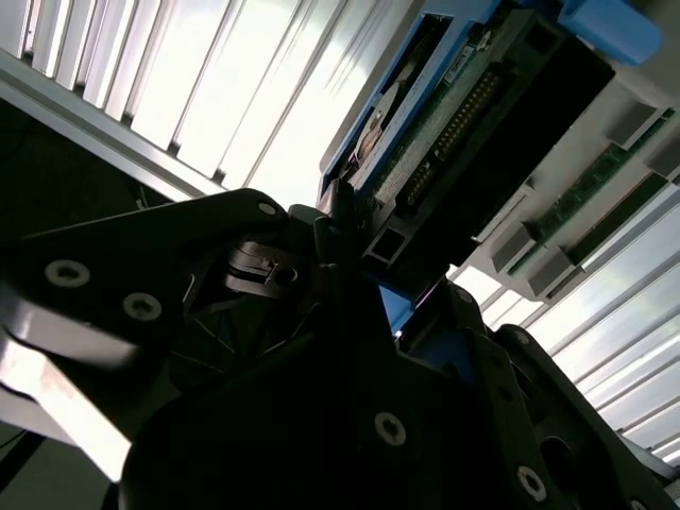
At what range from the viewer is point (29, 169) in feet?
4.293

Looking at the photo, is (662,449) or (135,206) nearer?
(662,449)

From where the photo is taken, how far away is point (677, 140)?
25.9 cm

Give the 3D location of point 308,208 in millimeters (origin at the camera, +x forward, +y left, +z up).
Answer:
(131, 9, 14)

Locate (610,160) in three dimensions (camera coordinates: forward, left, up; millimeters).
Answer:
(264, -172, 58)

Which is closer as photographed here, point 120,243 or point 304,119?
point 120,243

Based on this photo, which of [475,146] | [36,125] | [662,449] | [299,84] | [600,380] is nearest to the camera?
[475,146]

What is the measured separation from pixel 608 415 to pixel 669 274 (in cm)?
15.8

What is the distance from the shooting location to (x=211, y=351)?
1.590 m

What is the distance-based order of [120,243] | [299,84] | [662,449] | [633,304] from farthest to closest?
[662,449] > [633,304] > [299,84] > [120,243]

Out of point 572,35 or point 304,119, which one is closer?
point 572,35

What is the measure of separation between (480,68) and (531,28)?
13 millimetres

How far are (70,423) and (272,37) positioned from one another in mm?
270

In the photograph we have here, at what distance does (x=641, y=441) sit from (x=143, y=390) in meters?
0.497

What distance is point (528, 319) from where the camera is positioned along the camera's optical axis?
0.356 metres

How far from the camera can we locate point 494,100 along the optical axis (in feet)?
0.321

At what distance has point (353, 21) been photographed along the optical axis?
26.6 centimetres

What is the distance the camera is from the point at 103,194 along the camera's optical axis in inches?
52.03

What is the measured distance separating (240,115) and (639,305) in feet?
1.134

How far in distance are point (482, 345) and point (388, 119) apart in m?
0.096

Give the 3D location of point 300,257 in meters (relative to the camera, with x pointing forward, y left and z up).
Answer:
(0.111, 0.010, -0.001)

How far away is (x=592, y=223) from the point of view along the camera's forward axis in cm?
29.9

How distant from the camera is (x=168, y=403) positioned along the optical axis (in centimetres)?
6.3
